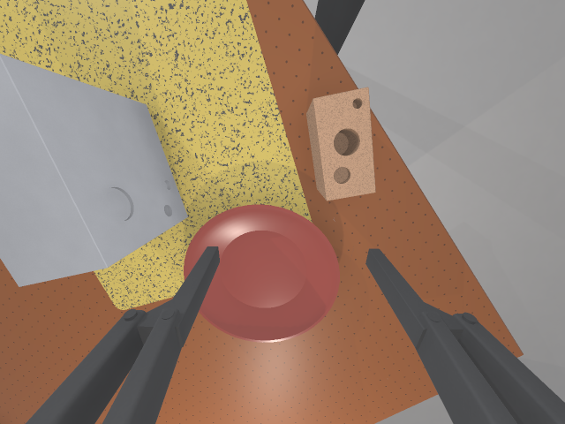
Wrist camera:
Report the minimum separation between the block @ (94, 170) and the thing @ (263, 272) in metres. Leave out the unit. 0.024
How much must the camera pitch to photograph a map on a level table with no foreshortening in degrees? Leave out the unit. 16
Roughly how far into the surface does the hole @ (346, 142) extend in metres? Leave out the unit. 0.036
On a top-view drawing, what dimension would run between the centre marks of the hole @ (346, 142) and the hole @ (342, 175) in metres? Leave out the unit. 0.028
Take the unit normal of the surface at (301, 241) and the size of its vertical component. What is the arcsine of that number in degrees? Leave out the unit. 65
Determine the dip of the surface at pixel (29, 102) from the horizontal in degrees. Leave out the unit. 89
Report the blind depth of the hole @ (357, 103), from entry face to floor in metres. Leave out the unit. 0.015
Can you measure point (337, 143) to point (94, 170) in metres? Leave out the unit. 0.210
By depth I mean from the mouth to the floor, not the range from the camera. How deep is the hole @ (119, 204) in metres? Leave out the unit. 0.003
